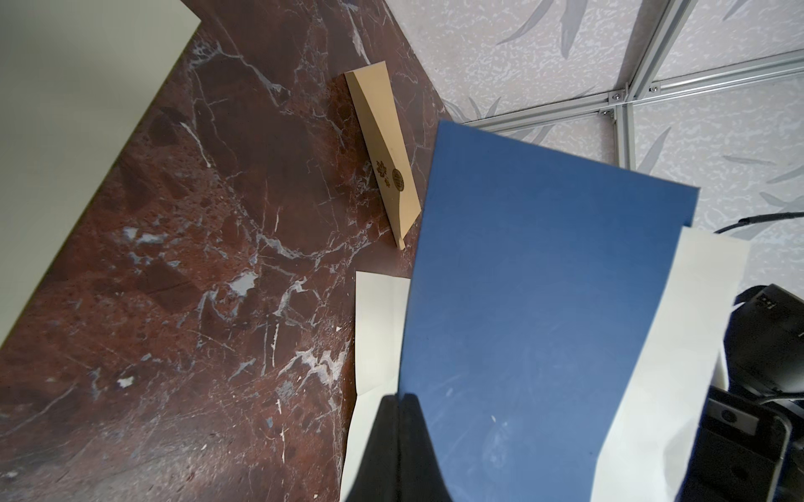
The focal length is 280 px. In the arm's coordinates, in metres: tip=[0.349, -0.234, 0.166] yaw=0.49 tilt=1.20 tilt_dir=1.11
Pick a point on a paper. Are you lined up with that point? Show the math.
Paper: pixel (643, 459)
Going straight down, the gripper lands at: (160, 357)
Offset right in the picture ≈ 0.062 m
Offset up in the picture ≈ -0.028 m
Picture right, in the arm's axes = (cos(yaw), sin(yaw)) = (cos(0.49), sin(0.49)) = (0.882, 0.471)
Picture up, in the arm's axes = (-sin(yaw), cos(yaw)) = (-0.471, 0.882)
Move = offset right × picture right + offset up × picture up = 0.062 × (0.882, 0.471) + (-0.028) × (-0.471, 0.882) = (0.068, 0.005) m
New position = tip + move = (0.349, -0.234) + (0.068, 0.005) = (0.417, -0.229) m
Length of the move = √(0.068² + 0.005²) = 0.068 m
Lined up (within 0.02 m)? 0.068 ≥ 0.02, so no
